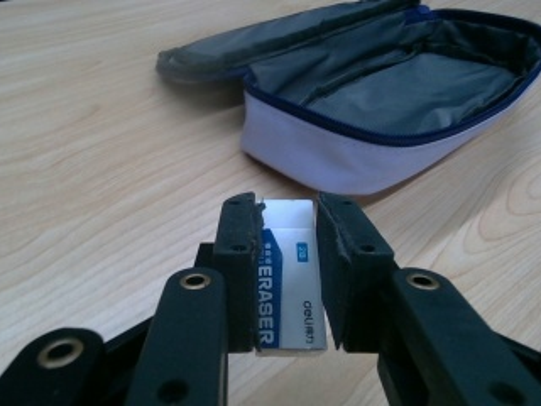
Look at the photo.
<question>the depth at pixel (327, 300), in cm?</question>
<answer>9.1</answer>
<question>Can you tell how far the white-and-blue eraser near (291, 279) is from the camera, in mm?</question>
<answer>95</answer>
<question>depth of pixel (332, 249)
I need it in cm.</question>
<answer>8.8</answer>
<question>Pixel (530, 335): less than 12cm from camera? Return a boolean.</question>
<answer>false</answer>
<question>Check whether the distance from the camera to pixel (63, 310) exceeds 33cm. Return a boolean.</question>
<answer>false</answer>
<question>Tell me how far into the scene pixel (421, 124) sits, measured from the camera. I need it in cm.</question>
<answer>22.6</answer>
